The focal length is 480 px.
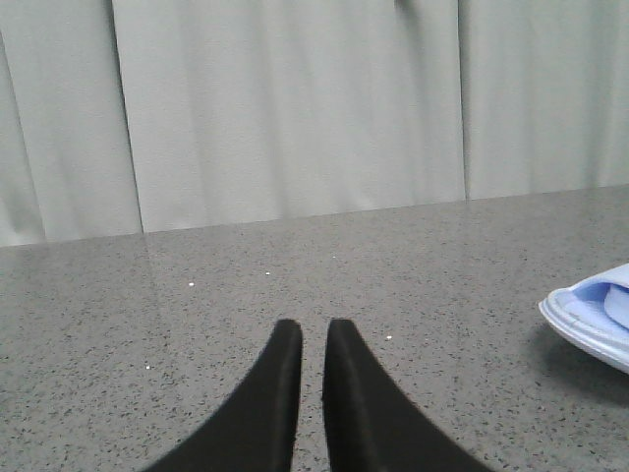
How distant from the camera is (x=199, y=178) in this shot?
60.1 cm

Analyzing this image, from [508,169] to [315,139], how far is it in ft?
0.860

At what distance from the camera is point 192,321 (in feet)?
1.262

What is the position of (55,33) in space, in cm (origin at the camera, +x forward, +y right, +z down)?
(51.9, -27.5, -19.3)

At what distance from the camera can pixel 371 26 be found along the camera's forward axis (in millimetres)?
581

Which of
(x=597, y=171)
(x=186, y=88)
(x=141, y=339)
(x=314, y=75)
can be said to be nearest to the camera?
(x=141, y=339)

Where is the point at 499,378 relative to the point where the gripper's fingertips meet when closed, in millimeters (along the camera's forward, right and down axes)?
(169, 108, 61)

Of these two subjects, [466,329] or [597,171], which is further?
[597,171]

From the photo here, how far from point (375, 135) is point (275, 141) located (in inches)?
5.05

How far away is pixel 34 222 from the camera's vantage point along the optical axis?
22.88 inches

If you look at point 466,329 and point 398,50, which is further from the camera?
point 398,50

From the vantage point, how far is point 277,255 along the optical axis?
0.510m

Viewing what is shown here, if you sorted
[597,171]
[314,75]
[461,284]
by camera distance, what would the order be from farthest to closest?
1. [597,171]
2. [314,75]
3. [461,284]

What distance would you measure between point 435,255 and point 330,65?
0.897 ft

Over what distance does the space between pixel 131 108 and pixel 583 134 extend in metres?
0.588

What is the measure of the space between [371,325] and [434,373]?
6.9 centimetres

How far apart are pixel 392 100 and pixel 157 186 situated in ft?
1.016

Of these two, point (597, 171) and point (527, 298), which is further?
point (597, 171)

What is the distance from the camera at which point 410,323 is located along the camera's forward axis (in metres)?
0.354

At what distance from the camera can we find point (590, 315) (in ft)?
0.992

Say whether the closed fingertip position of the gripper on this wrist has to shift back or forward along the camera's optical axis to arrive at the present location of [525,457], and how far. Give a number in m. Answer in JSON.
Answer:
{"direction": "forward", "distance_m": 0.112}

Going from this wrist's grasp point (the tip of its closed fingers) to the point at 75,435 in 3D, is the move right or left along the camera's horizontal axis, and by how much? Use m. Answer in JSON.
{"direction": "left", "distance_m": 0.131}

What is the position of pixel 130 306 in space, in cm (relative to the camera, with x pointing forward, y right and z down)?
(41.9, -15.9, 7.7)

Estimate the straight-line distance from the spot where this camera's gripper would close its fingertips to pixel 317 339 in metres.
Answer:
0.232

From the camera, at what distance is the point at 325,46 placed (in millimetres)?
592

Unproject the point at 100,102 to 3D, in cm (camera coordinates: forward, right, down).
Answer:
(55.4, -24.3, -12.9)

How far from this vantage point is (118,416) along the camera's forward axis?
279 millimetres
